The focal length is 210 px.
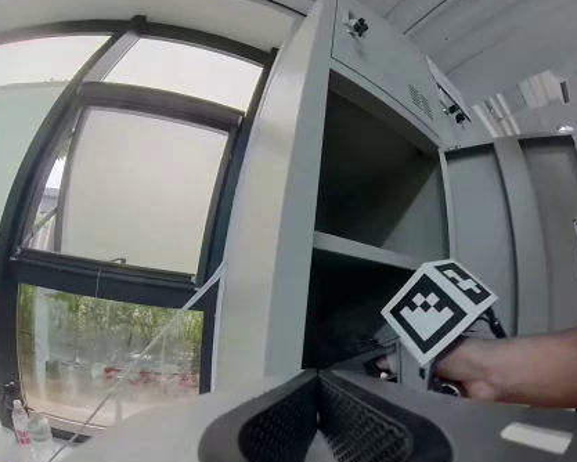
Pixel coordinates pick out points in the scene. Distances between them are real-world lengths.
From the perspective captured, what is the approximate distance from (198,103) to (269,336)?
1.155 m

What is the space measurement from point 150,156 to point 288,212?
1.047 m

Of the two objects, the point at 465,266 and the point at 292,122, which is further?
the point at 465,266

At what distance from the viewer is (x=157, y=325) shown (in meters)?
0.812

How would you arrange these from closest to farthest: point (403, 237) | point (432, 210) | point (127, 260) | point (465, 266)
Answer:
point (465, 266), point (432, 210), point (403, 237), point (127, 260)

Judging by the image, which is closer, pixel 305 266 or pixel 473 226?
pixel 305 266

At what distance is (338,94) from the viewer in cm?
27.9

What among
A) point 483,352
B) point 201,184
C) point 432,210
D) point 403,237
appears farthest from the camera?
point 201,184

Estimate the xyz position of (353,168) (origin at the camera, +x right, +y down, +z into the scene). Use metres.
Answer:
(0.146, -0.148, 0.464)

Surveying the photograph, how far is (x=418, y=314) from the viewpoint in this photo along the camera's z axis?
0.146 metres

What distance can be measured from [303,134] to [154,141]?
3.450 feet

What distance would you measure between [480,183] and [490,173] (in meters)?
0.025

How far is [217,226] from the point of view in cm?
83.4

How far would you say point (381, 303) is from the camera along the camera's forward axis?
1.264 feet

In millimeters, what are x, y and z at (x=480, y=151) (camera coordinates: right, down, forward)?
(327, -157, 274)

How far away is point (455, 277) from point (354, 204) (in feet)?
1.431

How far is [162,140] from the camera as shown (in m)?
0.942

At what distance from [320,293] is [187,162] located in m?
0.856

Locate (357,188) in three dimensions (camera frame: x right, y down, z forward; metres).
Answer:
(0.187, -0.120, 0.556)

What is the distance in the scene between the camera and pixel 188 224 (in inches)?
35.56

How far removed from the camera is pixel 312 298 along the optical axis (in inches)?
23.53

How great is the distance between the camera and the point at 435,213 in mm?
325
